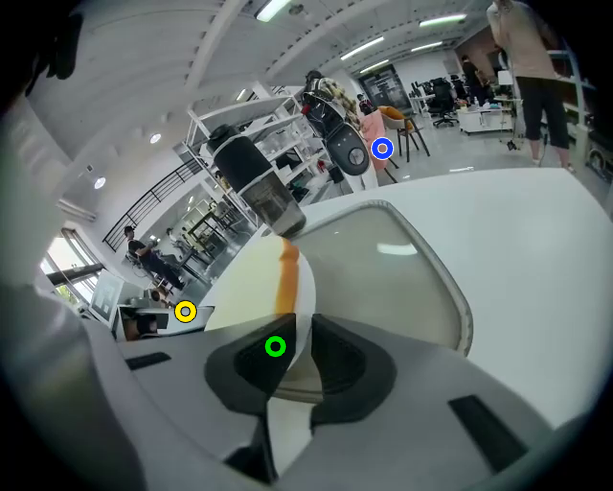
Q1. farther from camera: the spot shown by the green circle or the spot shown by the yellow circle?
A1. the spot shown by the yellow circle

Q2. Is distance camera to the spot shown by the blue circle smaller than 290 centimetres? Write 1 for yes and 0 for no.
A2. 1

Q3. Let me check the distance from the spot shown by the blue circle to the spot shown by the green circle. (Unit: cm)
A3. about 205.3 centimetres

